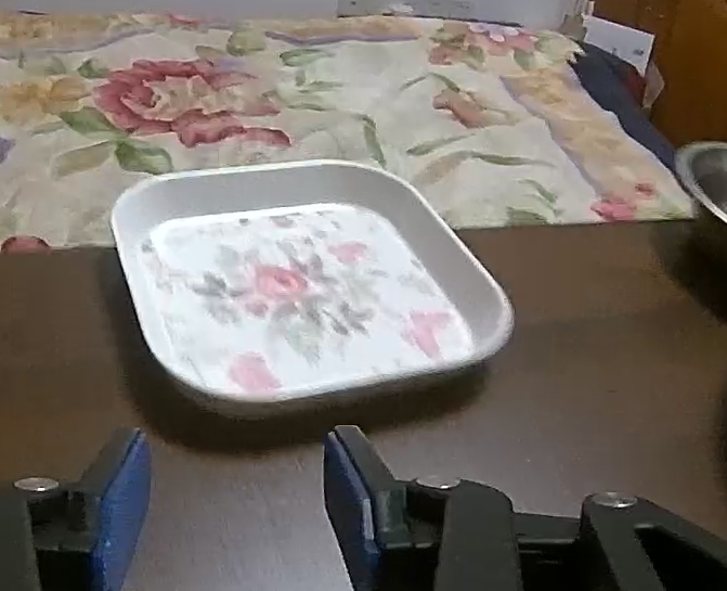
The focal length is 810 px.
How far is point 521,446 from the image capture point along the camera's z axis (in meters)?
0.291

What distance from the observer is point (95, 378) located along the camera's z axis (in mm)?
281

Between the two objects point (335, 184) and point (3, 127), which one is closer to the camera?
point (335, 184)

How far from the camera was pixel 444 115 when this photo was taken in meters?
1.159

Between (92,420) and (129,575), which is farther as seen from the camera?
(92,420)

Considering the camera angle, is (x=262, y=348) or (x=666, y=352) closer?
(x=262, y=348)

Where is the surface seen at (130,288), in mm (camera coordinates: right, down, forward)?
(-87, -2, 295)

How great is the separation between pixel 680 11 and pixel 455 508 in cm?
203.7

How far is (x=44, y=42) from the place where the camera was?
1139 millimetres

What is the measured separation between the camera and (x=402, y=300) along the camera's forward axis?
0.343m

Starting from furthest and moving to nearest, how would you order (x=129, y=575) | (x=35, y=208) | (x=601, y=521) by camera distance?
(x=35, y=208) > (x=129, y=575) > (x=601, y=521)

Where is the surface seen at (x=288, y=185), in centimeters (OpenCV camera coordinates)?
(-3.5, -5.2, 38.4)

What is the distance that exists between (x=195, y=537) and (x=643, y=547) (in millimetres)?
176

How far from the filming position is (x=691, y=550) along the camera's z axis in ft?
0.297

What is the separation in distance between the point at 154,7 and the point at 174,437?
6.109ft

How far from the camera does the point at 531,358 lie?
0.333 m

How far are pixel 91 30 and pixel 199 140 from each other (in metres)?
0.408

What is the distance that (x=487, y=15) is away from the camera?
7.197 ft

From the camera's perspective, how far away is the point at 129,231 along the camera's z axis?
0.335 metres

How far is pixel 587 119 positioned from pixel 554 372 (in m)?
0.994

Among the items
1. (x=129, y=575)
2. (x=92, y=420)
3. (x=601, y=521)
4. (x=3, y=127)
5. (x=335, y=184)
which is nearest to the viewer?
(x=601, y=521)

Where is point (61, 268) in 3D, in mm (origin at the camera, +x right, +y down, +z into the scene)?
(-128, -11, 327)

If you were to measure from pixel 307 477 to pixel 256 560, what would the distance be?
38 millimetres
